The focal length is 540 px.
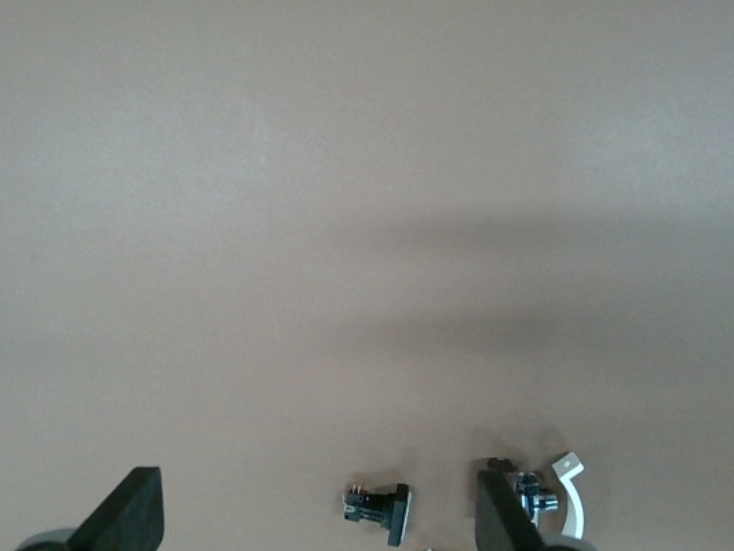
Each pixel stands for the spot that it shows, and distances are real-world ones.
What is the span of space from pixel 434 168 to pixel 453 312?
13.3 centimetres

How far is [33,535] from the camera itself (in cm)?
52.6

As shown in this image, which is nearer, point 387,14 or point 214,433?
point 387,14

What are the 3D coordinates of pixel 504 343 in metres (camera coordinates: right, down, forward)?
(0.131, 0.065, 0.510)

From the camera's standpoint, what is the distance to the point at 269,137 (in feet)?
1.57

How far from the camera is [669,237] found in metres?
0.50

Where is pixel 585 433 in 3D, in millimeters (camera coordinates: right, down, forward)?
(216, 156, 525)

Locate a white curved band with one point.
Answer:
[576, 511]

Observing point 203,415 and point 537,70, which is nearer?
point 537,70

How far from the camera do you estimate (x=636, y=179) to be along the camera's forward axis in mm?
491

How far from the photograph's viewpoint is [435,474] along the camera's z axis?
1.731 feet

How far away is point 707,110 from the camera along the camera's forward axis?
0.48 m

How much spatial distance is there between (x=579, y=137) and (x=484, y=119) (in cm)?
8.7

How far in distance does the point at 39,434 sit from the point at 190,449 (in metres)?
0.15

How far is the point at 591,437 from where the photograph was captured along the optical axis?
52.6 centimetres

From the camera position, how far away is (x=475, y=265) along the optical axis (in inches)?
19.63

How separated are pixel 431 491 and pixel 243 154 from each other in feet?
1.22
